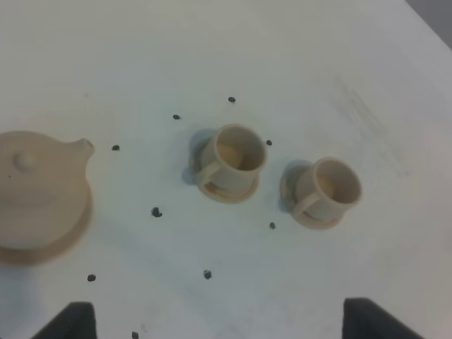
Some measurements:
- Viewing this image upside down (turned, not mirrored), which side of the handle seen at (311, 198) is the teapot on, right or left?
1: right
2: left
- 1
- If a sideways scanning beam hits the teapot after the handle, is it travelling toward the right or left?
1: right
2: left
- 2
